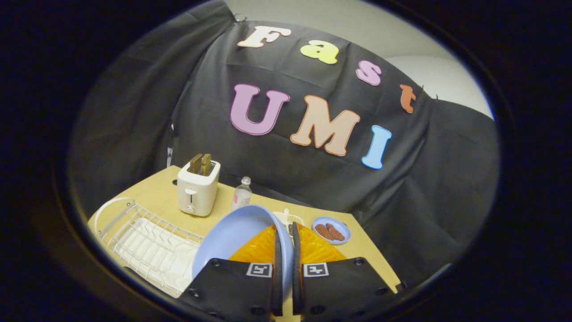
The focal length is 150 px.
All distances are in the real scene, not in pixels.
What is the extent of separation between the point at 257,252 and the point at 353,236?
0.671m

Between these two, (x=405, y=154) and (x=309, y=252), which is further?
(x=405, y=154)

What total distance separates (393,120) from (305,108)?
2.008 feet

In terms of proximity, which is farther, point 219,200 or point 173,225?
point 219,200

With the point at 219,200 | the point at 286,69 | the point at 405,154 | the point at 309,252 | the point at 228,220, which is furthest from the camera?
the point at 405,154

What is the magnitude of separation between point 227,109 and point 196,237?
719mm

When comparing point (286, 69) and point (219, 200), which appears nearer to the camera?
point (219, 200)

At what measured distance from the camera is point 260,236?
4.40 inches

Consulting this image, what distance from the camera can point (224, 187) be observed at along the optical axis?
0.681 meters

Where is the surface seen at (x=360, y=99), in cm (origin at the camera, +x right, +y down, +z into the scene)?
(42.7, -46.3, 71.0)

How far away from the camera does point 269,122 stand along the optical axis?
742 mm

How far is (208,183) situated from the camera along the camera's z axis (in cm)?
41.4

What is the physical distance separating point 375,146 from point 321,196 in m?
0.499

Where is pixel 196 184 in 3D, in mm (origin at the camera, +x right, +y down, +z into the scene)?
(-288, 64, 390)

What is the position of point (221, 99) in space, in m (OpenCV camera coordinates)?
(-0.377, -0.430, 0.674)

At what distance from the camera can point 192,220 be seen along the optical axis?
1.338ft

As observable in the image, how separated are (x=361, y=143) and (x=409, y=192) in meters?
0.560

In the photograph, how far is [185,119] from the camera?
2.241 feet

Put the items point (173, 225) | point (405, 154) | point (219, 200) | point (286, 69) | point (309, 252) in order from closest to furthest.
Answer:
point (309, 252)
point (173, 225)
point (219, 200)
point (286, 69)
point (405, 154)

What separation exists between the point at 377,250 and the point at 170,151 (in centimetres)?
136.2

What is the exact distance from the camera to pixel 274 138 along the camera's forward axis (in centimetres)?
77.1

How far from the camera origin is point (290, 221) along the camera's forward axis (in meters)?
0.583

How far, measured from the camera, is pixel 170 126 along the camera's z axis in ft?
2.141
